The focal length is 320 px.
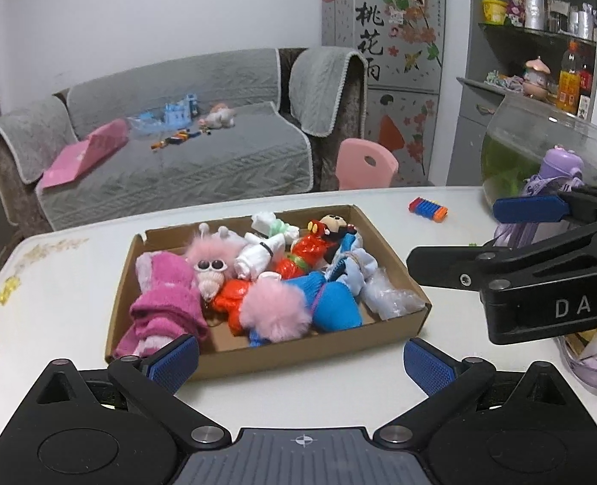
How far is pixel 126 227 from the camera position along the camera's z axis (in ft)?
1.69

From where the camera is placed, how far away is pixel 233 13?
1340mm

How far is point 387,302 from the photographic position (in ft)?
1.02

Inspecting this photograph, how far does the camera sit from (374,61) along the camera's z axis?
1202mm

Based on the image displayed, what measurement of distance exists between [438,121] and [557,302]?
5.229 feet

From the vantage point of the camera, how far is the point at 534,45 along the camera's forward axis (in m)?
0.96

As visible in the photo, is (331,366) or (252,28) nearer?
(331,366)

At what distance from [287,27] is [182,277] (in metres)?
1.65

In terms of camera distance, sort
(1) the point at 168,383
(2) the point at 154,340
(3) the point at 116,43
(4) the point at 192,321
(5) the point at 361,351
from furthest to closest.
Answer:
(3) the point at 116,43, (5) the point at 361,351, (4) the point at 192,321, (2) the point at 154,340, (1) the point at 168,383

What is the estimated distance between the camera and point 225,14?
1.33m

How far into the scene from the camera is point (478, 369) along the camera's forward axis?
0.08m

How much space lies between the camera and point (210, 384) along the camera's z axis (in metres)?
0.28

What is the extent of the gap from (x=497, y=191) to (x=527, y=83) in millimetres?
743

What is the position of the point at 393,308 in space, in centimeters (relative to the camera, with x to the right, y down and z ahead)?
(9.5, 6.5, 30.5)

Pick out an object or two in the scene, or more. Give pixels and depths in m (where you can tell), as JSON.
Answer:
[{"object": "glass fish bowl", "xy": [547, 144]}, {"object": "shallow cardboard box", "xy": [380, 253], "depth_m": 0.390}, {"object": "grey sofa", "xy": [185, 156], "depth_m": 1.095}, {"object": "pink chair", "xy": [367, 165], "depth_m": 0.908}, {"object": "magenta plush", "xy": [164, 301], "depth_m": 0.263}]

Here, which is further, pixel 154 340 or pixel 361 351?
pixel 361 351

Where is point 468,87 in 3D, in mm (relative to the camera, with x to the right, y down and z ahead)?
(735, -694, 1146)

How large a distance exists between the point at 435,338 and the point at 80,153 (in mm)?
1390
